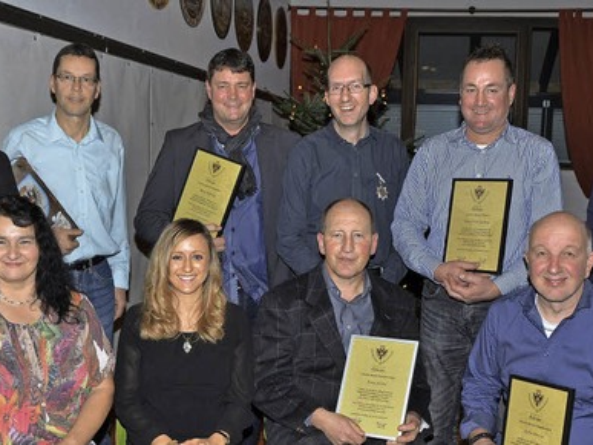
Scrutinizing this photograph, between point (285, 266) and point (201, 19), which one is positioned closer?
point (285, 266)

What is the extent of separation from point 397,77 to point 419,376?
7.13 metres

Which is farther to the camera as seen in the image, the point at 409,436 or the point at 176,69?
the point at 176,69

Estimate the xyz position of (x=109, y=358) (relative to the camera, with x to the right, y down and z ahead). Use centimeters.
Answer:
(-61, 44, 264)

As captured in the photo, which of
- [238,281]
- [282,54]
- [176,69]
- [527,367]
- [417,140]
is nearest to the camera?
[527,367]

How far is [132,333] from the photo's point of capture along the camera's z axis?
109 inches

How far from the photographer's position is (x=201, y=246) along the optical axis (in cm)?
278

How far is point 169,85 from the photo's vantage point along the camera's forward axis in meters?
5.72

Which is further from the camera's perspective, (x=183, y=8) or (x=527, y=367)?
(x=183, y=8)

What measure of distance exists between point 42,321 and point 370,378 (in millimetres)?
1069

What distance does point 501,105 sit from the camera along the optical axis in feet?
10.2

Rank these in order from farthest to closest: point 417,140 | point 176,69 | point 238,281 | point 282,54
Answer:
1. point 282,54
2. point 417,140
3. point 176,69
4. point 238,281

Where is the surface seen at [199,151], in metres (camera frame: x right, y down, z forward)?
(-0.38, -0.28, 3.21)

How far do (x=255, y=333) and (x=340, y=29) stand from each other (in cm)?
681

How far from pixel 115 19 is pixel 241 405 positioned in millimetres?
2876

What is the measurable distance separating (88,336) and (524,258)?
1.47m

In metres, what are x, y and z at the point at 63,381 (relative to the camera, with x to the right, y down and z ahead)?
(-0.72, 0.49, 2.51)

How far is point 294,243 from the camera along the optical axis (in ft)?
10.4

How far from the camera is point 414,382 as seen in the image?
2867 millimetres

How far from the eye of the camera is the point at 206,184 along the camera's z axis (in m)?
3.15

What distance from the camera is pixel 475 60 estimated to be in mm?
3115

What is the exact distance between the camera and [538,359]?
2628 millimetres

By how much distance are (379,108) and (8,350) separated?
539 centimetres
